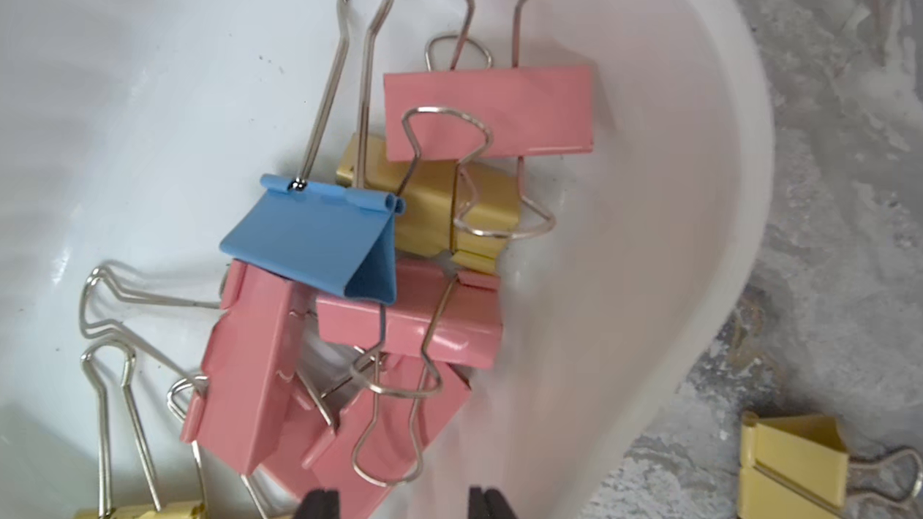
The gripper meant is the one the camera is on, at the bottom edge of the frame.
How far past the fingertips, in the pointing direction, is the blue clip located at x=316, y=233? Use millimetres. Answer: approximately 53 mm
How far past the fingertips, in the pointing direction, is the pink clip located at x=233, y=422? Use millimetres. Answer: approximately 41 mm
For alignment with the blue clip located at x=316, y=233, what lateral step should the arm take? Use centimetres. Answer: left 2.5 cm
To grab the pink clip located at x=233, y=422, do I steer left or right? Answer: left
